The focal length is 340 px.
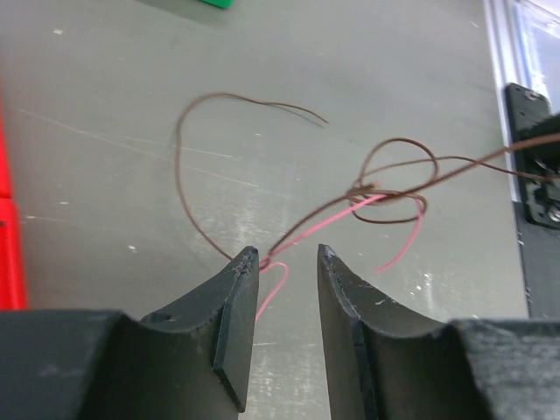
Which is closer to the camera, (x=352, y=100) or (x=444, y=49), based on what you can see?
(x=352, y=100)

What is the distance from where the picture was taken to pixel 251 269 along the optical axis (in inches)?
4.59

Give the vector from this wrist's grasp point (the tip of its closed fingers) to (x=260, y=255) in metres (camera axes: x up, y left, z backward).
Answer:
(-0.016, 0.020, -0.116)

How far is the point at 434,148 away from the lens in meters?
0.372

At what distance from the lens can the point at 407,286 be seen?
30.2cm

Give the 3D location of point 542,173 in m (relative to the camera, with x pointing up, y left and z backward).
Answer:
(0.044, -0.310, -0.406)

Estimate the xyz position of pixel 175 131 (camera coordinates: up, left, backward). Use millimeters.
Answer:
(64, 88, -275)

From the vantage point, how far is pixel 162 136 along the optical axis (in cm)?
27.0

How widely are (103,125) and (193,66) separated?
0.096 meters

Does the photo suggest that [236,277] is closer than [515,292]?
Yes

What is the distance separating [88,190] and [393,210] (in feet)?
0.841

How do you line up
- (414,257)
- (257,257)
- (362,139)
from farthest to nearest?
(362,139)
(414,257)
(257,257)

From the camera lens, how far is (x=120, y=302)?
8.74 inches

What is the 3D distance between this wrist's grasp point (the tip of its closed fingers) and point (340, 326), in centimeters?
7.9

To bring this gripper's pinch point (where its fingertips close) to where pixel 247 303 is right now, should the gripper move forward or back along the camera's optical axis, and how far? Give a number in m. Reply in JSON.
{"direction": "back", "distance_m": 0.044}

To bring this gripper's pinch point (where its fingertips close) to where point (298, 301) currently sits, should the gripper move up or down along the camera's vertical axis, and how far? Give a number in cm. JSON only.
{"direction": "down", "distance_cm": 5.1}

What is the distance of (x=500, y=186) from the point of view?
389mm

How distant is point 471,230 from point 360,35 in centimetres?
25.0

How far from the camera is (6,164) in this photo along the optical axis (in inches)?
7.85

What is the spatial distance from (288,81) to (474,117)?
0.244m

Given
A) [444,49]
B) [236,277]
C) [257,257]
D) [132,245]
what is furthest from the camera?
[444,49]

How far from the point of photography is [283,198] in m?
0.288

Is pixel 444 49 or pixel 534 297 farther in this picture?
pixel 444 49

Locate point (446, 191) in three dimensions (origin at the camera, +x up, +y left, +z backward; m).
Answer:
(0.020, -0.170, -0.357)

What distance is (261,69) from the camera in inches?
12.83

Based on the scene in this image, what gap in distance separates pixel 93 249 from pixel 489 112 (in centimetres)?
46.2

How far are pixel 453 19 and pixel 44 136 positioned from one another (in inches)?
20.24
